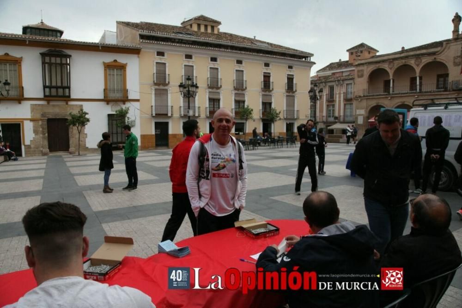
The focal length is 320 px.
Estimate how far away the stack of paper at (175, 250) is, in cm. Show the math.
Edge pixels: (158, 244), (190, 253)
Physical size ≈ 23.4 cm
Size in pixels = √((190 − 158)² + (253 − 244)²) = 33 px
Distance from the camera = focal length × physical size ÷ size in pixels = 320 × 23.4 ÷ 33 = 226.9 cm
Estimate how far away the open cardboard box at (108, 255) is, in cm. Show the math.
Edge pixels: (123, 236), (90, 279)
Physical size ≈ 35.4 cm
Size in pixels = √((123 − 90)² + (279 − 236)²) = 54 px
Distance from the camera = focal length × physical size ÷ size in pixels = 320 × 35.4 ÷ 54 = 209.8 cm
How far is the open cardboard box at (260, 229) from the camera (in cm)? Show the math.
Edge pixels: (235, 223), (278, 233)
Physical size ≈ 37.4 cm
Size in pixels = √((278 − 235)² + (233 − 223)²) = 44 px
Distance from the camera = focal length × physical size ÷ size in pixels = 320 × 37.4 ÷ 44 = 272.0 cm
